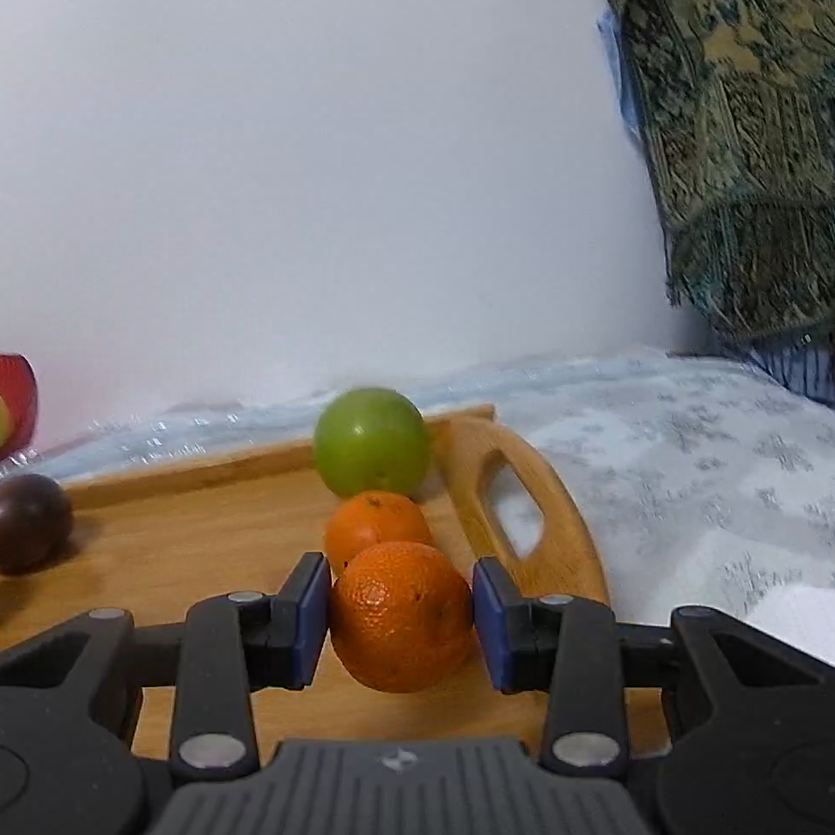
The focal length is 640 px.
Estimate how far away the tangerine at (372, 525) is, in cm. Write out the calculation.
Actual span ≈ 3.9 cm
Edges: (324, 541), (420, 511)
Span in the image = √((420 - 324)² + (541 - 511)²) = 101 px
Distance from the camera = focal length × actual span / span in the image = 640 × 3.9 / 101 = 24.7 cm
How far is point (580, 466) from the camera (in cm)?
34.7
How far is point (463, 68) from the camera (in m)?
0.641
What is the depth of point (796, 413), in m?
0.386
